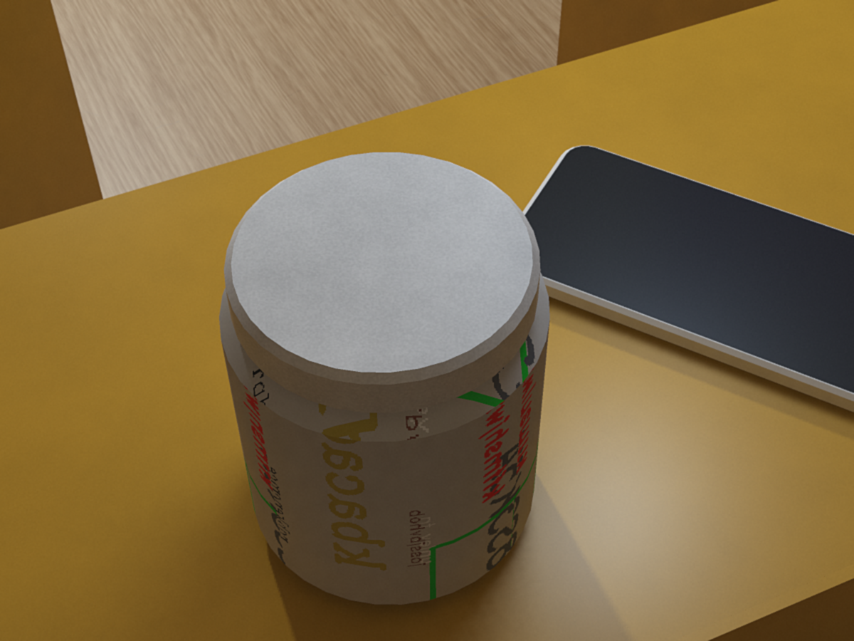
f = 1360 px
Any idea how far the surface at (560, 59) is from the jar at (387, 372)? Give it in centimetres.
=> 62.3 centimeters
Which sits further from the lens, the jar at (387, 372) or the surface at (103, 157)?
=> The surface at (103, 157)
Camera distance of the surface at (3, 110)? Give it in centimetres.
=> 63.7 centimeters
